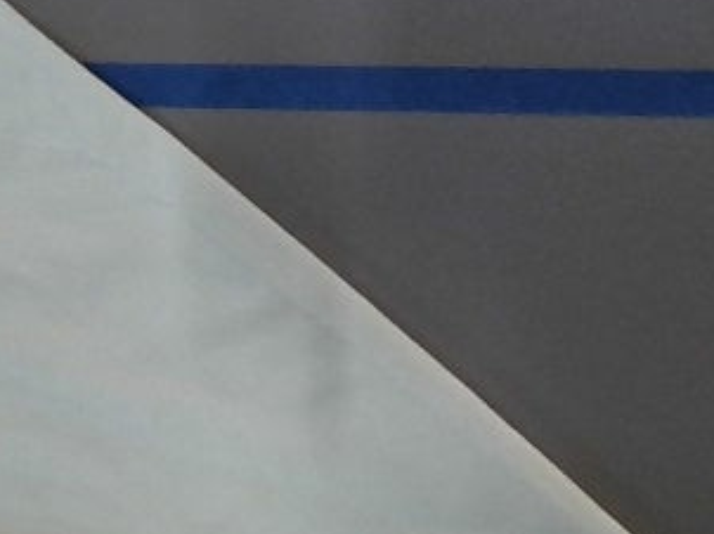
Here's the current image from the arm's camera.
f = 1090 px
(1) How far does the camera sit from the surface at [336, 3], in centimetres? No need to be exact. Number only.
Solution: 24
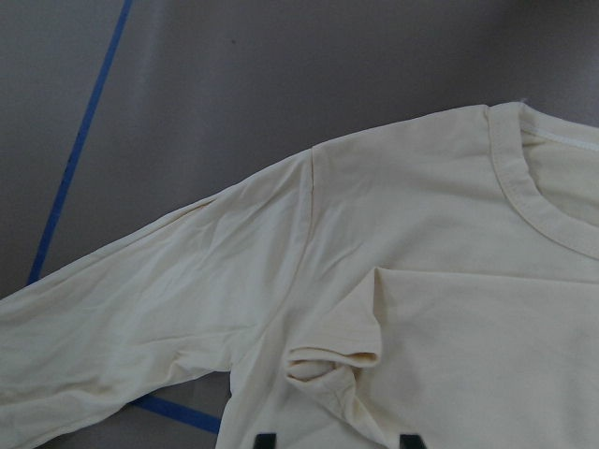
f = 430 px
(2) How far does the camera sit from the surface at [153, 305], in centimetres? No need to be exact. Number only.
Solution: 32
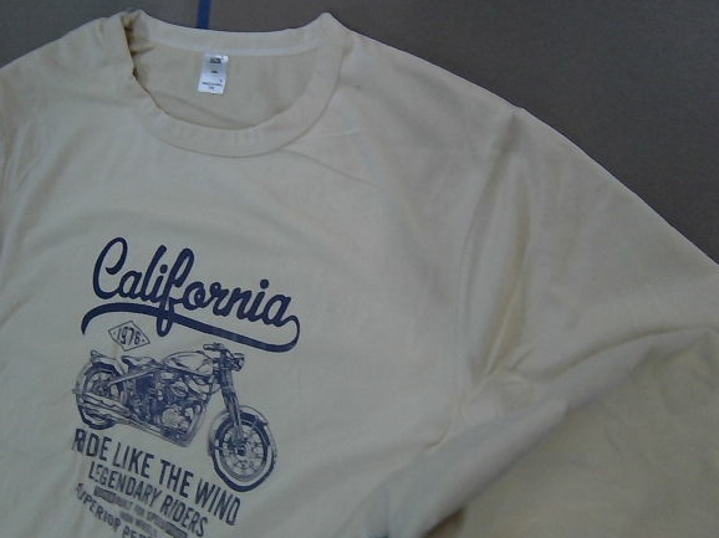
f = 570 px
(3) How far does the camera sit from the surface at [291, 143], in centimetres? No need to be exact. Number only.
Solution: 37
